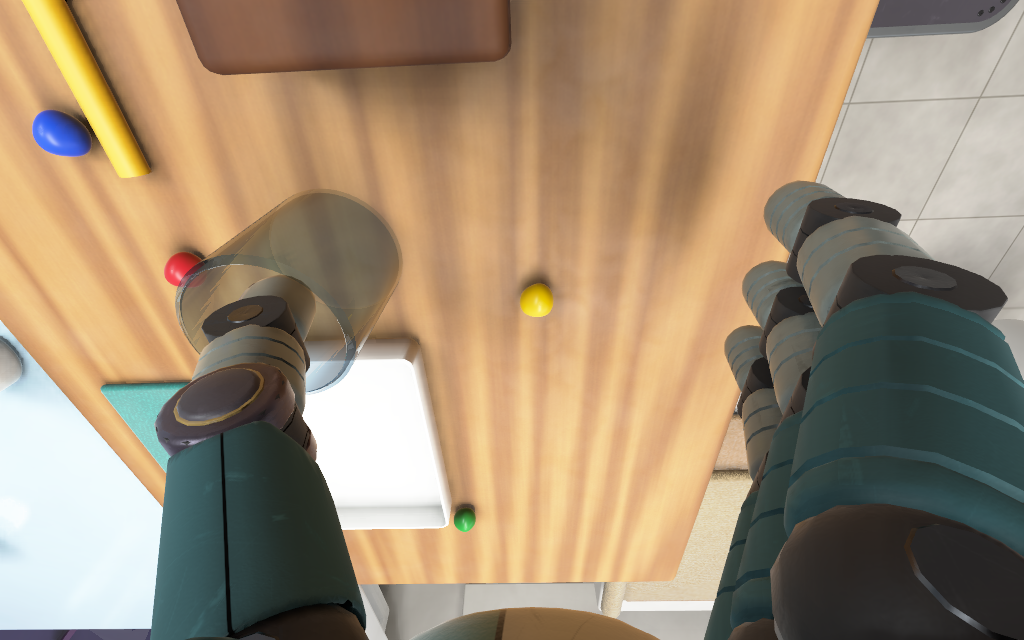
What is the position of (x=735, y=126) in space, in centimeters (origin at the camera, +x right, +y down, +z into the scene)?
(13.0, -11.2, 24.0)

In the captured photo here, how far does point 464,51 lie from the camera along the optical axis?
0.506 feet

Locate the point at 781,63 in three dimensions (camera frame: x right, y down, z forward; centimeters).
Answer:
(14.5, -13.8, 22.2)

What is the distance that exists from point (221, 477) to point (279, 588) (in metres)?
0.034

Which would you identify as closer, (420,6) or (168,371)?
(420,6)

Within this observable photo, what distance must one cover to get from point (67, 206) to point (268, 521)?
1.050 ft

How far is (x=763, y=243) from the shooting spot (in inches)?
10.99

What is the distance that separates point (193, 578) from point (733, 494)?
1.487m

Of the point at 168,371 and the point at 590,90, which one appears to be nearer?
the point at 590,90

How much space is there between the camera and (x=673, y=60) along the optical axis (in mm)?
222

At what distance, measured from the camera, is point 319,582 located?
0.272 feet

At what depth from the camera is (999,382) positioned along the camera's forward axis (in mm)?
69

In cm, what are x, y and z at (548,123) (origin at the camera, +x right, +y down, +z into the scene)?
(2.1, -11.4, 24.0)

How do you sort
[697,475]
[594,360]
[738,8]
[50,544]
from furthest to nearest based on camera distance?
1. [50,544]
2. [697,475]
3. [594,360]
4. [738,8]

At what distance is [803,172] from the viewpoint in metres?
0.253

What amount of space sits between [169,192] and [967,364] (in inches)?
14.38

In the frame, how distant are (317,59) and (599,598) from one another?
2.169 m

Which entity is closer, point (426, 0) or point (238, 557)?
point (238, 557)

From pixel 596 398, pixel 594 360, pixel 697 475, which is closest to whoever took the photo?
pixel 594 360

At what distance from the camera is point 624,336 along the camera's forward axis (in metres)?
0.323

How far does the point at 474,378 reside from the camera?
348 mm

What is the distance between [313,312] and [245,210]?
12.3 centimetres

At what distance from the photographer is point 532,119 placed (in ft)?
0.783
